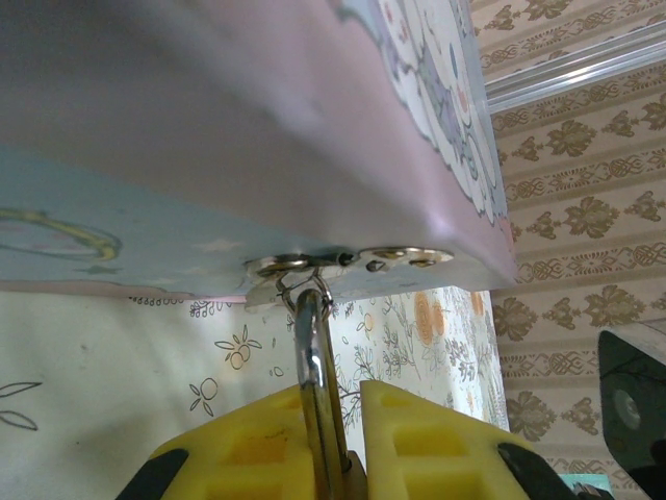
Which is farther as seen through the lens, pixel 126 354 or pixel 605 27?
pixel 605 27

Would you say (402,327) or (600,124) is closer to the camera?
(402,327)

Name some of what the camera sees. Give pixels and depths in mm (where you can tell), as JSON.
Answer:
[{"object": "silvery shackle", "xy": [308, 344]}, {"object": "small metal hasp", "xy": [302, 265], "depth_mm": 66}]

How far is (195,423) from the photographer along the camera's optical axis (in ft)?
0.330

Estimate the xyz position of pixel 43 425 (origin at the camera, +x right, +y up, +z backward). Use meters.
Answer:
(-0.052, -0.031, -0.072)

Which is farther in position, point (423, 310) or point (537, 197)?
point (537, 197)

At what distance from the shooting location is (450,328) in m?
0.350

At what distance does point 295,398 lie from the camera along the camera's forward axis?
0.082 metres

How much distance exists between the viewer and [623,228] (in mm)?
590

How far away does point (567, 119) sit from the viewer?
673 mm

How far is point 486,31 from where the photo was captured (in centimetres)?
61.9

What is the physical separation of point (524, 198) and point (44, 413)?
713mm

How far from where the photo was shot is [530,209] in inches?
26.09

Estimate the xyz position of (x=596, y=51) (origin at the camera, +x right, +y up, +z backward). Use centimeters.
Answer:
(42.0, 32.1, -64.7)

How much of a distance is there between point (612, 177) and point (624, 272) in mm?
150

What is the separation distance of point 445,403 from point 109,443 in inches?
10.33

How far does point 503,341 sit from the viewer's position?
627mm

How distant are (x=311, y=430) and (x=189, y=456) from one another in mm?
19
